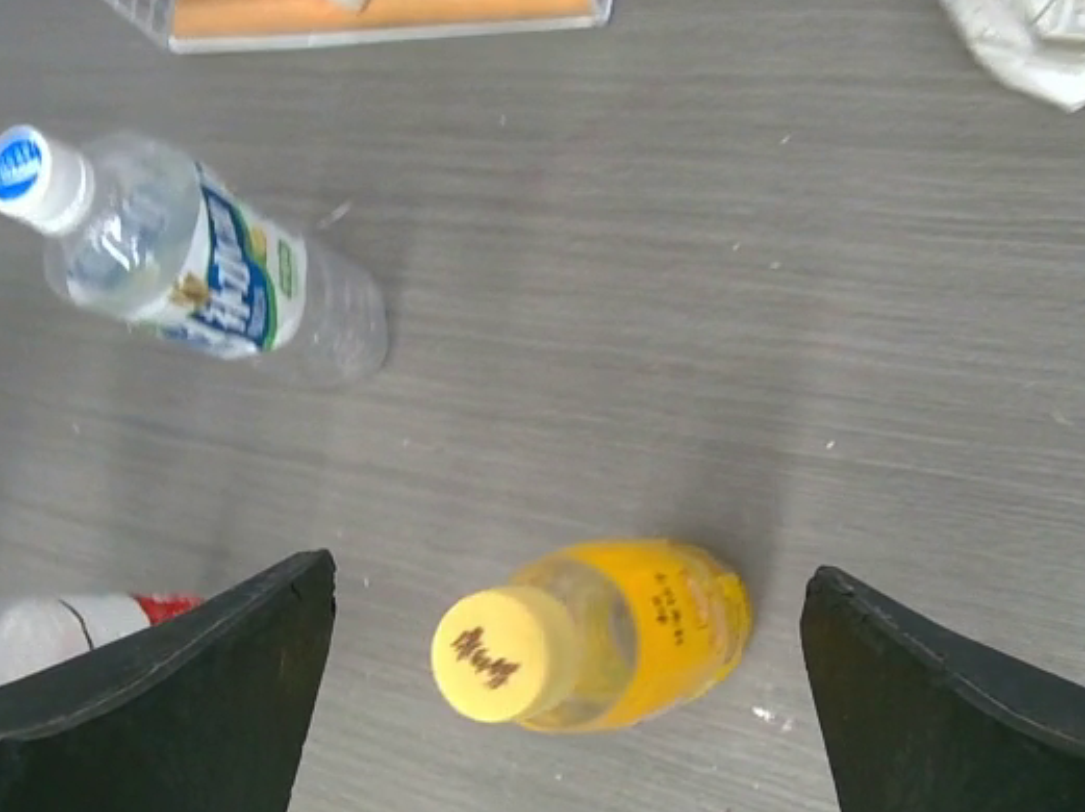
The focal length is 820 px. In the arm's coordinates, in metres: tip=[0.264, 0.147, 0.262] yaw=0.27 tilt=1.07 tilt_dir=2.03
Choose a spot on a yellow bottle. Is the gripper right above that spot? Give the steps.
Yellow bottle: pixel (604, 636)
Where the gripper would land: (696, 596)
Gap right in the image ≈ -0.010 m
Gap up in the image ≈ -0.012 m
Image right, in the arm's axes = (cos(yaw), sin(yaw)) = (cos(0.27), sin(0.27)) = (0.964, 0.267)
Image up, in the arm's axes = (-sin(yaw), cos(yaw)) = (-0.267, 0.964)
Move = gap right × image right + gap up × image up = -0.010 × (0.964, 0.267) + (-0.012) × (-0.267, 0.964) = (-0.006, -0.014) m
New position = tip + move = (0.264, 0.147) + (-0.006, -0.014) = (0.258, 0.133) m
Length of the move = √((-0.006)² + (-0.014)²) = 0.015 m
Lined up (within 0.02 m)? 0.015 < 0.02, so yes
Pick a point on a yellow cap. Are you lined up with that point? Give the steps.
Yellow cap: pixel (507, 642)
Where the gripper would land: (696, 596)
Gap right in the image ≈ -0.023 m
Gap up in the image ≈ -0.012 m
Image right, in the arm's axes = (cos(yaw), sin(yaw)) = (cos(0.27), sin(0.27)) = (0.964, 0.267)
Image up, in the arm's axes = (-sin(yaw), cos(yaw)) = (-0.267, 0.964)
Move = gap right × image right + gap up × image up = -0.023 × (0.964, 0.267) + (-0.012) × (-0.267, 0.964) = (-0.019, -0.018) m
New position = tip + move = (0.264, 0.147) + (-0.019, -0.018) = (0.245, 0.129) m
Length of the move = √((-0.019)² + (-0.018)²) = 0.026 m
Lined up (within 0.02 m)? 0.026 ≥ 0.02, so no
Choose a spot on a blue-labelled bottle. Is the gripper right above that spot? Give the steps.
Blue-labelled bottle: pixel (155, 250)
Where the gripper would land: (696, 596)
Gap right in the image ≈ -0.195 m
Gap up in the image ≈ 0.130 m
Image right, in the arm's axes = (cos(yaw), sin(yaw)) = (cos(0.27), sin(0.27)) = (0.964, 0.267)
Image up, in the arm's axes = (-sin(yaw), cos(yaw)) = (-0.267, 0.964)
Move = gap right × image right + gap up × image up = -0.195 × (0.964, 0.267) + 0.130 × (-0.267, 0.964) = (-0.223, 0.073) m
New position = tip + move = (0.264, 0.147) + (-0.223, 0.073) = (0.041, 0.220) m
Length of the move = √((-0.223)² + 0.073²) = 0.235 m
Lined up (within 0.02 m)? 0.235 ≥ 0.02, so no
